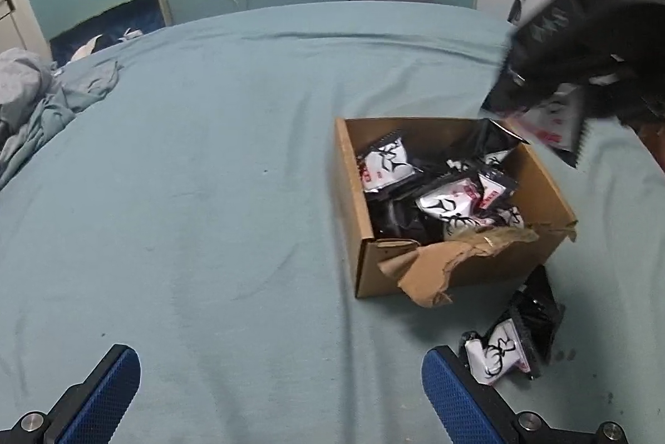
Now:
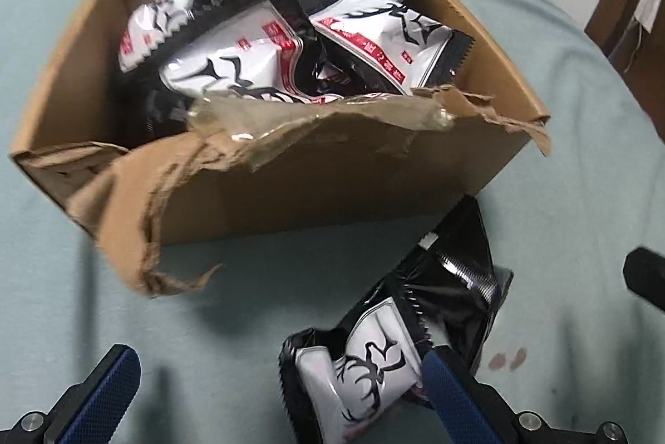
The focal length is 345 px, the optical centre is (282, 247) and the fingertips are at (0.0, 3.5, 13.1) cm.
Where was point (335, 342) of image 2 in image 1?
[484, 339]
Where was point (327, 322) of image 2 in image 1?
[479, 330]
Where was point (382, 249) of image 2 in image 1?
[498, 296]
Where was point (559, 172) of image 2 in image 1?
[593, 244]
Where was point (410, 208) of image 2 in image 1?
[507, 276]
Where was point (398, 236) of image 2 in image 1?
[505, 289]
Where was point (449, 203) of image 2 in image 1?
[530, 269]
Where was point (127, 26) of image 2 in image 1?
[363, 162]
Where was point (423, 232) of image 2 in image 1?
[518, 284]
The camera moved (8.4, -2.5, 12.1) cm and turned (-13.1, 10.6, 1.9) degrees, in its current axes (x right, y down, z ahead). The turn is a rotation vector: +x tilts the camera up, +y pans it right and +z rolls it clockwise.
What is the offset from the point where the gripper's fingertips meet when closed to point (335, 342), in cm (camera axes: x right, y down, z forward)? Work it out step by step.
In image 1: (484, 339)
Lens distortion: too large to triangulate
Depth by eye ~ 11.8 cm
Right of the camera ~ 1.9 cm
Down from the camera ~ 3.4 cm
From the fingertips = (right, down, depth) - fingertips = (1.9, 3.4, 11.8) - (0.0, 3.5, 13.1) = (1.9, -0.1, -1.3) cm
Would closing now pinch that exact spot? yes
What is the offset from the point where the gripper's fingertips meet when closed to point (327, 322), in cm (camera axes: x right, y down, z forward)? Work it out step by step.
In image 1: (479, 330)
Lens distortion: too large to triangulate
Depth by eye ~ 13.6 cm
Right of the camera = (x - centre x) * depth / focal length = (327 - 282) * 13.6 / 345 = 1.8 cm
Down from the camera = (y - centre y) * depth / focal length = (322 - 247) * 13.6 / 345 = 3.0 cm
From the fingertips = (right, down, depth) - fingertips = (1.8, 3.0, 13.6) - (0.0, 3.5, 13.1) = (1.8, -0.5, 0.5) cm
Would closing now pinch that exact spot? maybe
